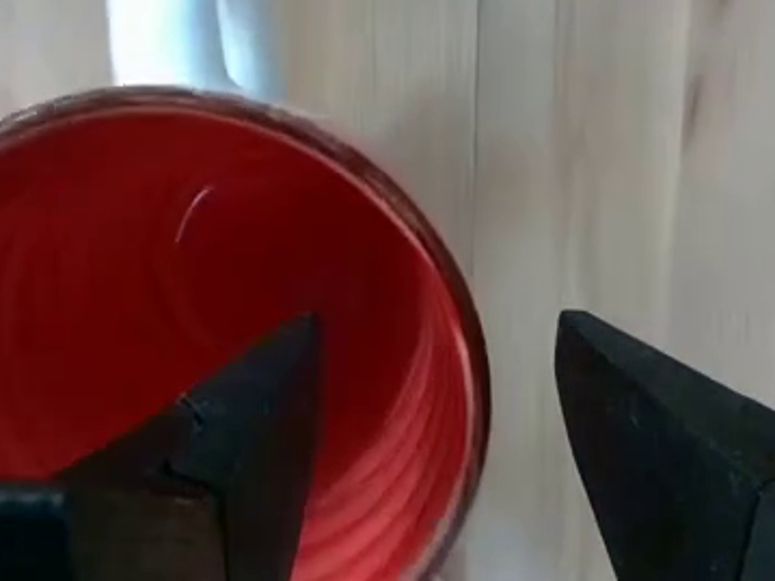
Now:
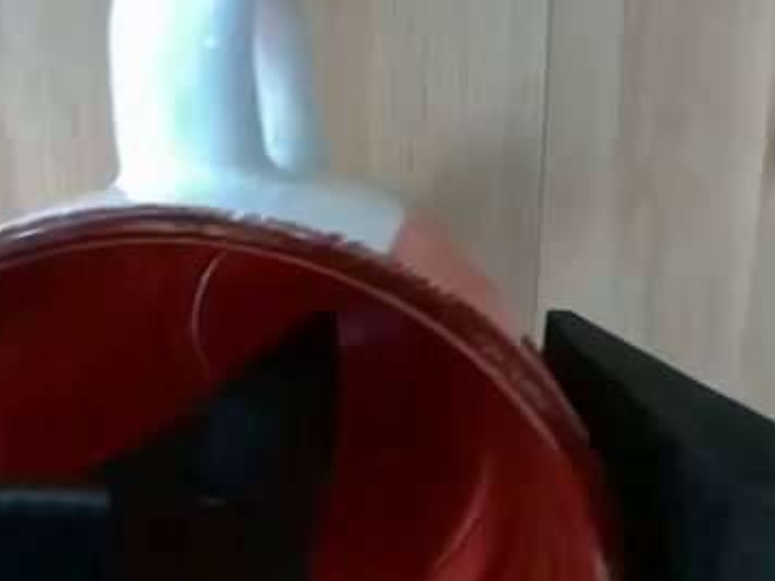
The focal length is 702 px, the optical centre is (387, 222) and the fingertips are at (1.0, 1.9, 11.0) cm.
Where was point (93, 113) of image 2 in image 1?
[92, 75]
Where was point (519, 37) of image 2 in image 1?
[454, 10]
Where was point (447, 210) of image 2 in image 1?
[395, 161]
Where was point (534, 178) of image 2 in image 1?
[469, 136]
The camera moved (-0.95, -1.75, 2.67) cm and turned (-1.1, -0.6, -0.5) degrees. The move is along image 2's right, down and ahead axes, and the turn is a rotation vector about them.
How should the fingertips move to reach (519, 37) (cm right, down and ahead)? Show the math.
Same point in image 1: (454, 10)
Lens distortion: small
Corrected for the turn = (454, 10) rotated by (1.1, 0.6, 0.5) degrees = (464, -4)
Parallax in x = 464 - 519 = -55 px
Pixels from centre = 464 - 387 = 77 px
Depth = (focal length × move right - pixels from centre × move ahead) / parallax = (702 × (-0.95) - 77 × 2.67) / (-55) = (-666.9 - 205.59) / (-55) = -872.49 / (-55) = 15.9 cm
Right of the camera = (x - centre x) × depth / focal length = (519 - 387) × 15.9 / 702 = 3.0 cm
Down from the camera = (y - centre y) × depth / focal length = (37 - 222) × 15.9 / 702 = -4.2 cm
From the fingertips = (right, down, depth) - fingertips = (3.0, -4.2, 15.9) - (1.0, 1.9, 11.0) = (2.0, -6.1, 4.9) cm
Is that point where the fingertips would close? no
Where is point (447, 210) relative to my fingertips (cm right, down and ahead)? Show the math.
Same point in image 1: (395, 161)
Lens distortion: small
Corrected for the turn = (395, 161) rotated by (1.1, 0.6, 0.5) degrees = (403, 147)
Parallax in y = 147 - 210 = -63 px
Pixels from centre = 147 - 222 = -75 px
Depth = (focal length × move down - pixels from centre × move ahead) / parallax = (702 × (-1.75) - (-75) × 2.67) / (-63) = (-1228.5 - (-200.25)) / (-63) = -1028.25 / (-63) = 16.3 cm
Right of the camera = (x - centre x) × depth / focal length = (447 - 387) × 16.3 / 702 = 1.4 cm
Down from the camera = (y - centre y) × depth / focal length = (210 - 222) × 16.3 / 702 = -0.3 cm
From the fingertips = (right, down, depth) - fingertips = (1.4, -0.3, 16.3) - (1.0, 1.9, 11.0) = (0.4, -2.2, 5.3) cm
Is that point where the fingertips would close? no
